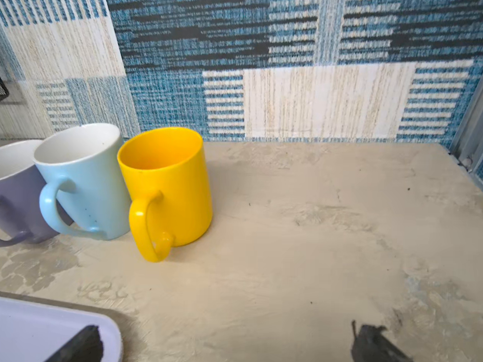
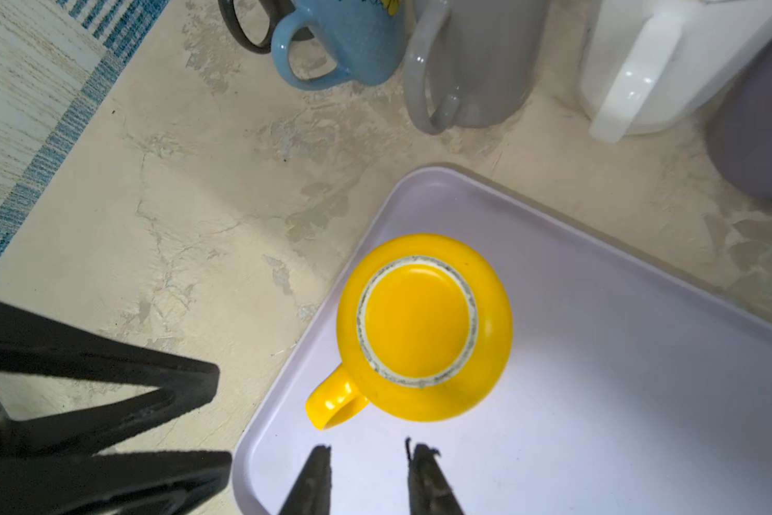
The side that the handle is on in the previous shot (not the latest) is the left.
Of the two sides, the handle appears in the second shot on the right.
